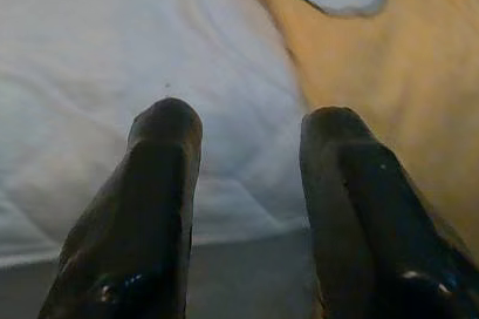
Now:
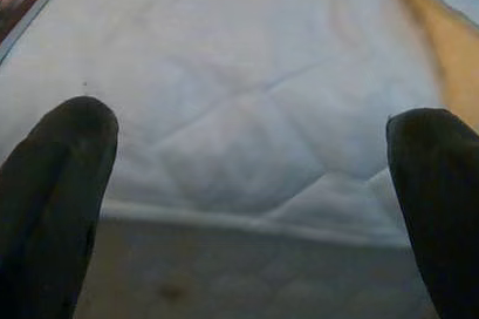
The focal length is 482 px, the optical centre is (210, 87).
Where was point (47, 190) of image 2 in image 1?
on the gripper
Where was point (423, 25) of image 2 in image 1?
[268, 8]
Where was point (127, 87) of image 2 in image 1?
out of view
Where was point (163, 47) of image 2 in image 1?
out of view
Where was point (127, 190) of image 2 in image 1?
out of view
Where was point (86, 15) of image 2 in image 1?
out of view
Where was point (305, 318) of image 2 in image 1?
out of view
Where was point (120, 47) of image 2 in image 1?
out of view
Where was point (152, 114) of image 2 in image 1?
out of view
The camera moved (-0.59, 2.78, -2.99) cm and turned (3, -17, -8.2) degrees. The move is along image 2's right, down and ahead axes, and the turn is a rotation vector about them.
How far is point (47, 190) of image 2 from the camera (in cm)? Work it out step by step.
Same point in image 1: it moves with the camera, so can't triangulate
Estimated depth ≈ 6.7 cm
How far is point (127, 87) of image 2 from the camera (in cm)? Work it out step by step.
Same point in image 1: out of view, so can't triangulate
Estimated depth ≈ 46.2 cm
